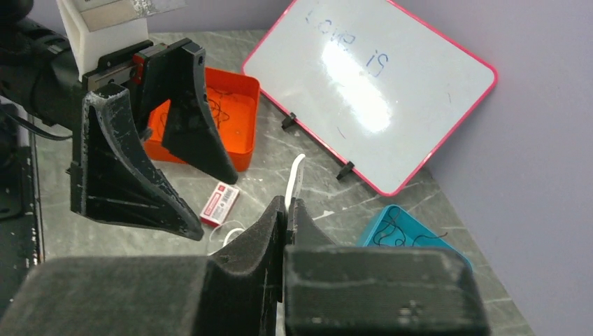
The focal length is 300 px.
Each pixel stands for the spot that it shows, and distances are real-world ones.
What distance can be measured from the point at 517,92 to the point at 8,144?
2.641 ft

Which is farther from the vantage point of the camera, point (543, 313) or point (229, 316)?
point (543, 313)

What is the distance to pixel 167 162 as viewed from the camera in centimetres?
51.9

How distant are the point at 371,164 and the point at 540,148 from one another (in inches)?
10.82

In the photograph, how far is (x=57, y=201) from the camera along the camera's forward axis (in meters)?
0.440

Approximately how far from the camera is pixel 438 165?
671 mm

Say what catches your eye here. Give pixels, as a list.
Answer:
- white cable [296,173]

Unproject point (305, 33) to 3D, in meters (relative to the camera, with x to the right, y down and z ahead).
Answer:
(0.008, -0.273, 0.625)

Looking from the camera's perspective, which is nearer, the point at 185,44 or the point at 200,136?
the point at 185,44

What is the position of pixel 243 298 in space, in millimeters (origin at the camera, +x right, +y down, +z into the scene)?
(-10, 22, 50)

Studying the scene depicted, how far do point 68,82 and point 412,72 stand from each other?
53.2 centimetres

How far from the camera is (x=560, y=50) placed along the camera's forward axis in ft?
1.471

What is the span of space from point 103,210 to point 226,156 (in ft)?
0.343

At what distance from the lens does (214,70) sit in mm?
579

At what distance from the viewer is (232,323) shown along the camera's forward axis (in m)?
0.047

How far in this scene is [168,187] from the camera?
0.203 meters

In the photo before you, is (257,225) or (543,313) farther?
(543,313)

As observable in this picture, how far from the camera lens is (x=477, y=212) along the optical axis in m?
0.612
